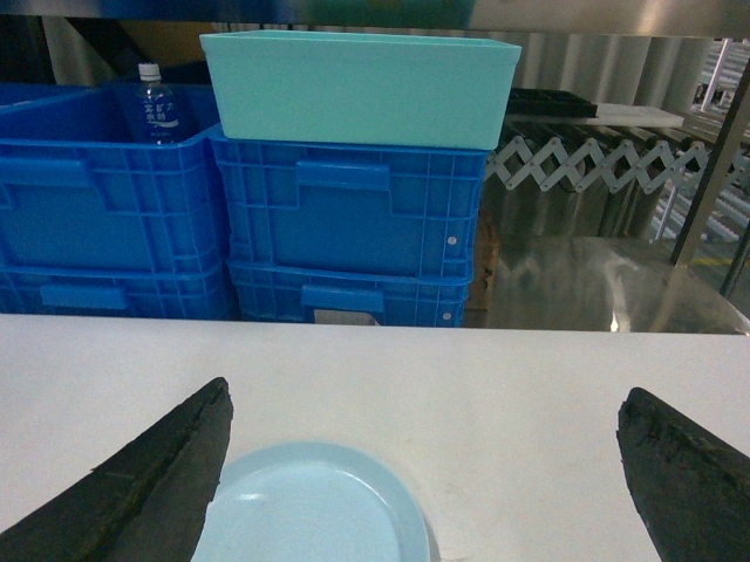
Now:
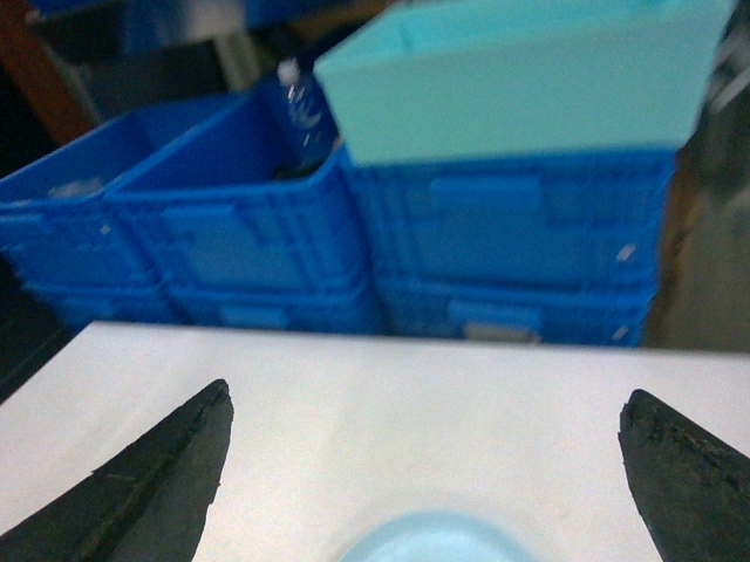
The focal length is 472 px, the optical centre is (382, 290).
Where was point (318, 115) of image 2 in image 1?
[174, 121]
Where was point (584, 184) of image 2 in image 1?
[423, 176]
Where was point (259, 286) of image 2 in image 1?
[97, 262]
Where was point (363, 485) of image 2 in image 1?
hidden
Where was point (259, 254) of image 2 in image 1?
[104, 223]
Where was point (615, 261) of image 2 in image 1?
[444, 248]
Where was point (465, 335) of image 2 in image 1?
[316, 320]
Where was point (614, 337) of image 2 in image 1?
[443, 318]
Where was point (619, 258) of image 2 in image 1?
[447, 245]
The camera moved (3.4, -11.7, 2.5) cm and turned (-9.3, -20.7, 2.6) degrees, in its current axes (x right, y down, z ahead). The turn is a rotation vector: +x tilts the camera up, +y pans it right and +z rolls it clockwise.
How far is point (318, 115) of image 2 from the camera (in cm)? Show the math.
In image 1: (174, 121)
Lens distortion: small
With the camera's turn undone = (174, 121) rotated by (9.3, 20.7, -2.6) degrees = (341, 54)
Disparity in y = 54 - 115 = -61 px
Pixels from centre = 54 - 290 = -236 px
Depth = (focal length * move down - pixels from centre * move ahead) / disparity = (472 * (-11.7) - (-236) * 2.5) / (-61) = (-5522.4 - (-590)) / (-61) = -4932.4 / (-61) = 80.9 cm
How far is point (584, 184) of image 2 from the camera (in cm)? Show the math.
In image 1: (423, 176)
Lens distortion: small
With the camera's turn undone = (423, 176) rotated by (9.3, 20.7, -2.6) degrees = (609, 66)
Disparity in y = 66 - 184 = -118 px
Pixels from centre = 66 - 290 = -224 px
Depth = (focal length * move down - pixels from centre * move ahead) / disparity = (472 * (-11.7) - (-224) * 2.5) / (-118) = (-5522.4 - (-560)) / (-118) = -4962.4 / (-118) = 42.1 cm
